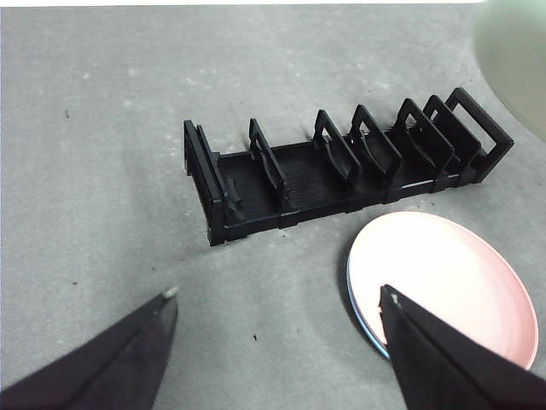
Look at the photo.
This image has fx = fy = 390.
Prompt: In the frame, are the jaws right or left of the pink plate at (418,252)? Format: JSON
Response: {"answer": "left"}

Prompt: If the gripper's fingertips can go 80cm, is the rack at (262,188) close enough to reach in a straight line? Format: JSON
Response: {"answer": true}

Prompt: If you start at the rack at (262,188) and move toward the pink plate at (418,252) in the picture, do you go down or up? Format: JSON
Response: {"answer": "down"}

